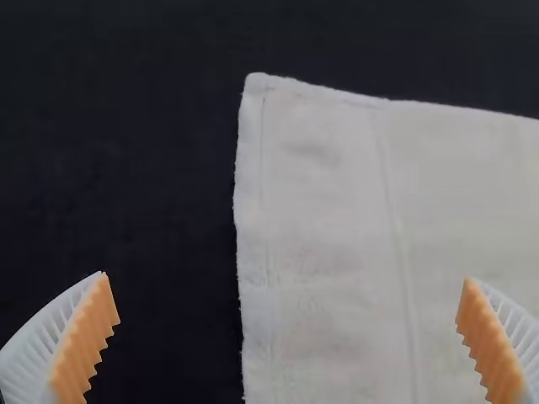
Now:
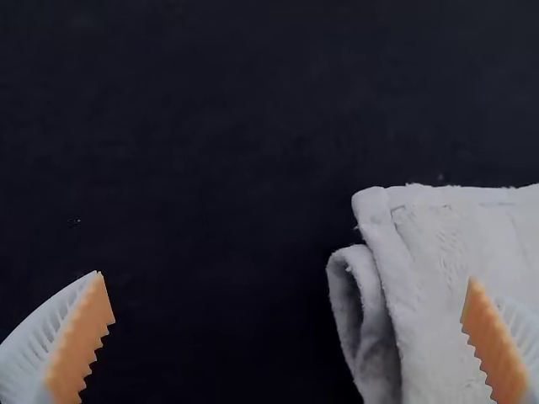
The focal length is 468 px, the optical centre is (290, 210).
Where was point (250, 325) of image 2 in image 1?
out of view
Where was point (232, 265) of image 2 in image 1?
out of view
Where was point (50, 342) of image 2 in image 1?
on the gripper
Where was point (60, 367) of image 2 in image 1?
on the gripper
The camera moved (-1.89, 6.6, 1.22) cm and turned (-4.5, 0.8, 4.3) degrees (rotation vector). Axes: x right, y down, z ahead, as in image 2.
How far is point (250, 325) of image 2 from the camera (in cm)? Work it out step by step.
Match in image 1: out of view, so can't triangulate
Depth by eye ≈ 16.5 cm
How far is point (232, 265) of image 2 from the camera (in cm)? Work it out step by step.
Match in image 1: out of view, so can't triangulate
Depth by eye ≈ 17.2 cm
